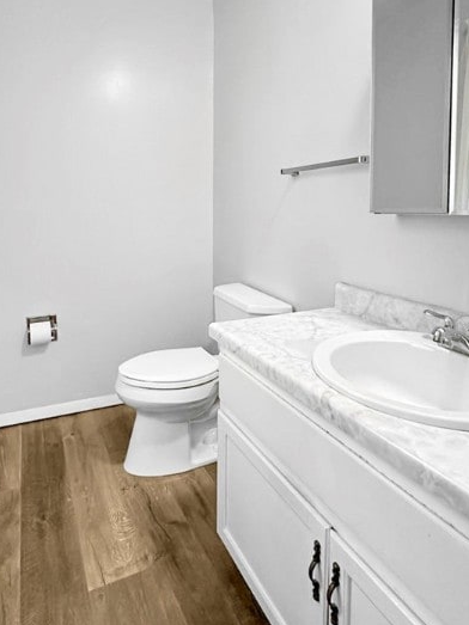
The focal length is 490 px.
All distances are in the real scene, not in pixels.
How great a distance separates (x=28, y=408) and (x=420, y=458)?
7.52 feet

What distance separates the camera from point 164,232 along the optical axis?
2.75m

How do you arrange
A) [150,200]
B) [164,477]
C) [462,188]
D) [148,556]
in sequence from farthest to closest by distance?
[150,200] → [164,477] → [148,556] → [462,188]

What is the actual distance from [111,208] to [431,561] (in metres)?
2.27

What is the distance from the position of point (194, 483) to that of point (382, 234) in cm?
125

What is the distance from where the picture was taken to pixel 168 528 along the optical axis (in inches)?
68.9

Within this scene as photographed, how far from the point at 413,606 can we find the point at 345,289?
1.07 meters

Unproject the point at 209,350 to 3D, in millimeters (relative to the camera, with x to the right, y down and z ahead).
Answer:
(-150, 229, 2917)

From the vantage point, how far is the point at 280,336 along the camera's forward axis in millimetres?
1391

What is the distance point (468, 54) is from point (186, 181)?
1.77m

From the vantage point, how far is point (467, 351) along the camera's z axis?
1.15 m

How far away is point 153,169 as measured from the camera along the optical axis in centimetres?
266

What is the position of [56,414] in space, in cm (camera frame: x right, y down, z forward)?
(-97, 55, 261)

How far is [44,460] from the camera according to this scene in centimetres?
220

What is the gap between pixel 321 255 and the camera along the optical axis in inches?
74.9

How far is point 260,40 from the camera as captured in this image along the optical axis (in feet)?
7.28

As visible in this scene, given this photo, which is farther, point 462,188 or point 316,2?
point 316,2

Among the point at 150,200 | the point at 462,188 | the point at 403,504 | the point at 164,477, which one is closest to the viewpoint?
the point at 403,504

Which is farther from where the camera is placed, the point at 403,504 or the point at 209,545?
the point at 209,545

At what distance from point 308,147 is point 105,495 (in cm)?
161

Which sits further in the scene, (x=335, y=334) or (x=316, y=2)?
(x=316, y=2)

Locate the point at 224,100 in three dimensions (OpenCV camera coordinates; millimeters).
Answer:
(-58, -1149, 2616)

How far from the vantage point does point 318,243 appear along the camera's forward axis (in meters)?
1.91
